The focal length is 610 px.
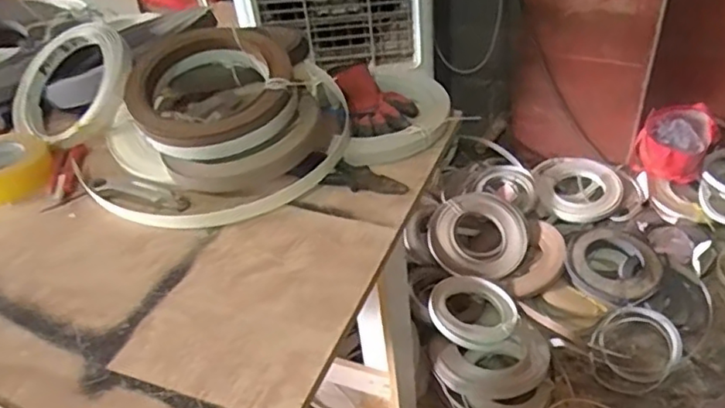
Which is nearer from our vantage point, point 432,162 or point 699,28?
point 432,162

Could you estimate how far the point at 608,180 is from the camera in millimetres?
2089

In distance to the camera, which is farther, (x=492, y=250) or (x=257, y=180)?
(x=492, y=250)

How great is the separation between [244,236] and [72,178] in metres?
0.381

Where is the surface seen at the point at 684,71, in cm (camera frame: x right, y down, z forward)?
(108.9, -44.9, 198.4)

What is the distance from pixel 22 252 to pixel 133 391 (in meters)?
0.386

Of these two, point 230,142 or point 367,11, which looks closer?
point 230,142

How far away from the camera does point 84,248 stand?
2.998 feet

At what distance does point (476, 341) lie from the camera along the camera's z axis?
5.426 ft

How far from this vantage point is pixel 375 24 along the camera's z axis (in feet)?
7.203

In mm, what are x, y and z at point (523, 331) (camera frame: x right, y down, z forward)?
(454, 360, 1656)

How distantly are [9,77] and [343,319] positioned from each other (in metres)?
1.092

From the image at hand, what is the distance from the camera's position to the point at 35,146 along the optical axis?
3.824ft

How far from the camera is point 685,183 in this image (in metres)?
1.962

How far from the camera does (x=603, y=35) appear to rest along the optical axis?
6.557 ft

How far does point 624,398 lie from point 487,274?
1.870 ft

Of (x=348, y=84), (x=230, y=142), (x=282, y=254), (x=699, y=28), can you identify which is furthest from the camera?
(x=699, y=28)

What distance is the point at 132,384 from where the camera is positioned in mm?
683

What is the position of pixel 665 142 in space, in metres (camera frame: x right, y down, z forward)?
(0.981, -0.200, 1.893)

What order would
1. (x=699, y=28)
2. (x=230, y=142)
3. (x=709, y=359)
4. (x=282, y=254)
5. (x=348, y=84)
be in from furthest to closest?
(x=699, y=28) > (x=709, y=359) > (x=348, y=84) > (x=230, y=142) > (x=282, y=254)

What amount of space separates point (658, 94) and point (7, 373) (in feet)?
6.505

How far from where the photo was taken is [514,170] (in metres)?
2.201

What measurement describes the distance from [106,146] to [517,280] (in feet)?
3.868
